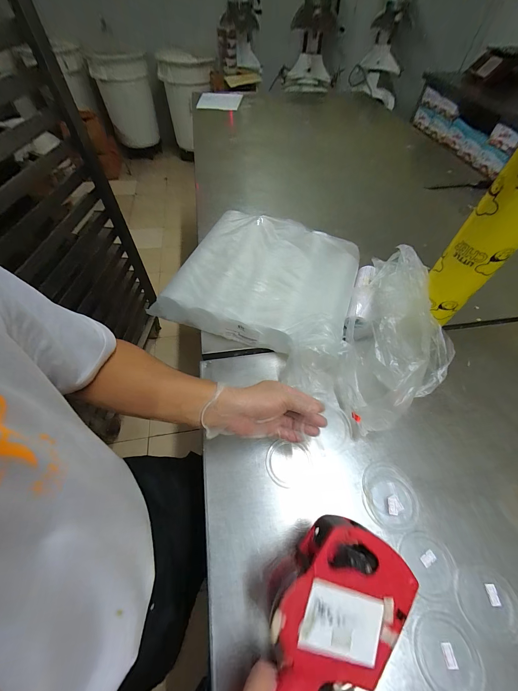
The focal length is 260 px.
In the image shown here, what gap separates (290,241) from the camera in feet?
2.040

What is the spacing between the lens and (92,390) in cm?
33.3

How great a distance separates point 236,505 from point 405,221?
163.7 cm

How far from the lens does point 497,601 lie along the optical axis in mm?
336

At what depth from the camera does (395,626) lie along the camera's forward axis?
0.272 m

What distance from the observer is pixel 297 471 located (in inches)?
16.39

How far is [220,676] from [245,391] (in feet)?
1.037

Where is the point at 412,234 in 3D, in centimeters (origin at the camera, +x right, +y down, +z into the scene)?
(87.0, -63.2, 147.1)

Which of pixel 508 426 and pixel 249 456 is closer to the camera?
pixel 249 456

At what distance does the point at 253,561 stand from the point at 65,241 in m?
1.474

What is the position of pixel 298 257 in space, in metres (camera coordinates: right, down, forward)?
(0.092, -0.202, 0.599)

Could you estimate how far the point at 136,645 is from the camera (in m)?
0.242

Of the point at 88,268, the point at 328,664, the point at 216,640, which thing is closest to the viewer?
the point at 328,664

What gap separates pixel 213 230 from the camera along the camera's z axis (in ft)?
2.124

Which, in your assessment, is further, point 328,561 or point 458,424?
point 458,424

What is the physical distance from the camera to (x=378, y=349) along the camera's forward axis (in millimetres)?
475

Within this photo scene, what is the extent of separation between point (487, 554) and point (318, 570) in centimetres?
28.5

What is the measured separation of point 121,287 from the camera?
1.401 meters

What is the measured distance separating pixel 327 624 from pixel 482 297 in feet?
2.509

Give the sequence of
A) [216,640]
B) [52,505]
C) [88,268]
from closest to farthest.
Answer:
[52,505]
[216,640]
[88,268]

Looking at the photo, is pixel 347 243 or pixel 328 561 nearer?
pixel 328 561

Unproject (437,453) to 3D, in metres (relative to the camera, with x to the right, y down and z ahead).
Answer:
(0.306, 0.186, 0.446)

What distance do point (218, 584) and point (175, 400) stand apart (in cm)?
24.5
